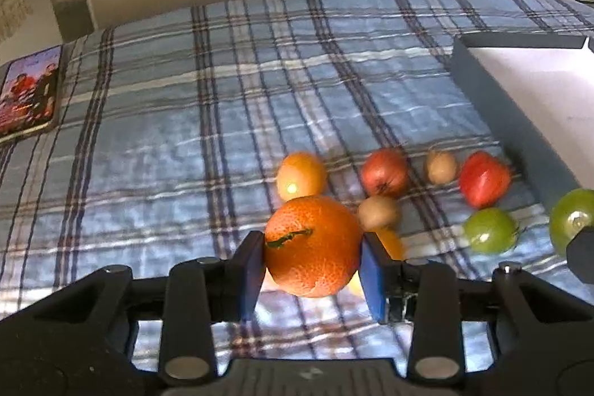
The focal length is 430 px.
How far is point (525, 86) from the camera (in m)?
0.359
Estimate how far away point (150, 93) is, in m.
0.359
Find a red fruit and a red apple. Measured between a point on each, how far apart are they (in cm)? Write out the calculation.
Red fruit: at (485, 180), depth ≈ 24.3 cm
Red apple: at (385, 172), depth ≈ 25.4 cm
Difference in the image plane ≈ 6.1 cm
Depth difference = 25.4 − 24.3 = 1.1 cm
Straight-line distance = √(difference in the image plane² + depth difference²) = √(6.1² + 1.1²) = 6.2 cm
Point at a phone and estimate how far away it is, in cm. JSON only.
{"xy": [26, 94], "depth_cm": 35.7}
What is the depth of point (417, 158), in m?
0.294
